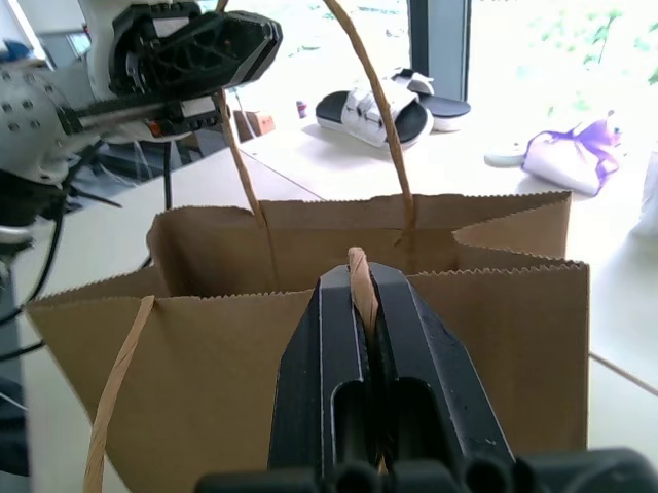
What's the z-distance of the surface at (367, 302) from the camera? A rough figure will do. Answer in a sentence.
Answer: The depth is 76 mm.
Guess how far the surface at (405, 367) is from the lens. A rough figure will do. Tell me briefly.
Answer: 63 mm from the camera.
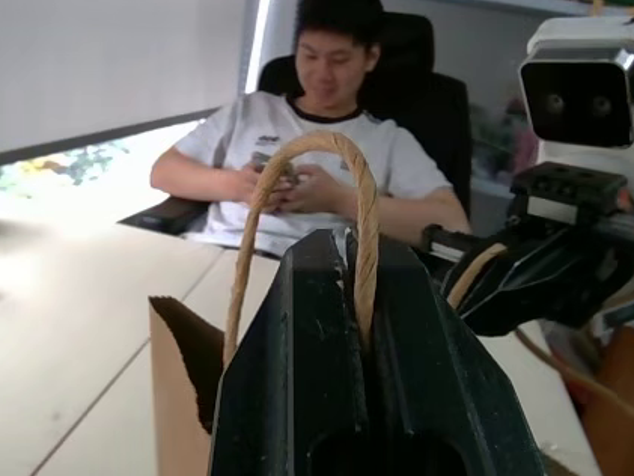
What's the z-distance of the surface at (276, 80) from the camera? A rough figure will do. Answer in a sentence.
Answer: The depth is 1385 mm.
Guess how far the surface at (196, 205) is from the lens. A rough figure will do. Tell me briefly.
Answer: 1220 mm from the camera.
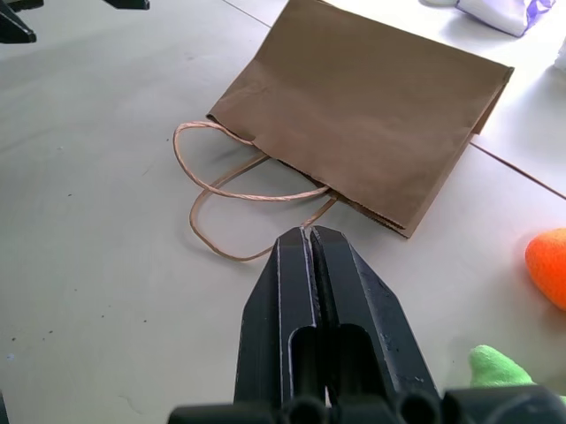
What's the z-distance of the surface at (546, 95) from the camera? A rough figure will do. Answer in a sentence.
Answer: The depth is 340 mm.
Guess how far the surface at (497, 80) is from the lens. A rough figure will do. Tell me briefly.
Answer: 250 mm from the camera.
